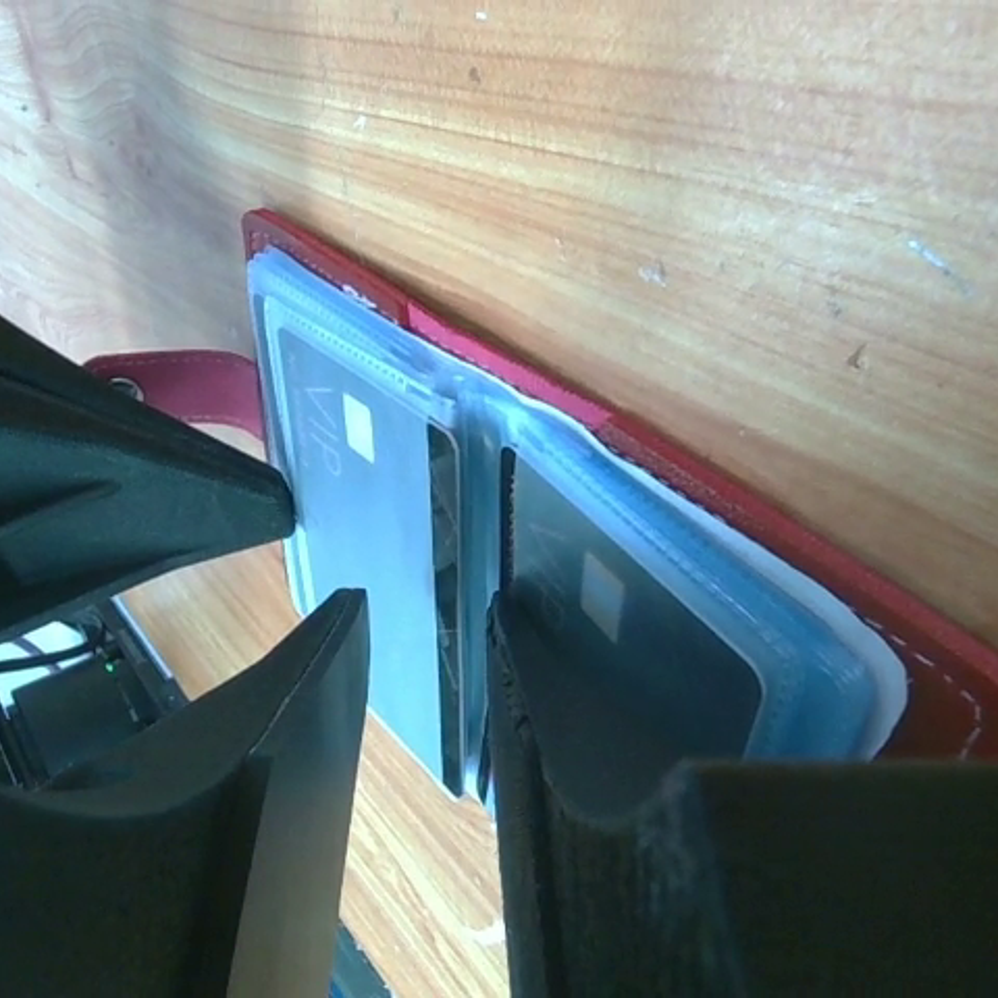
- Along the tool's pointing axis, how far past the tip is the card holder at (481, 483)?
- 0.8 cm.
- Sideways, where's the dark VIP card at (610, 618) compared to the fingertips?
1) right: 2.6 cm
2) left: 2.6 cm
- 1) right: 2.6 cm
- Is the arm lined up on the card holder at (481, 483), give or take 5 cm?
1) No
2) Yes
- 2) Yes
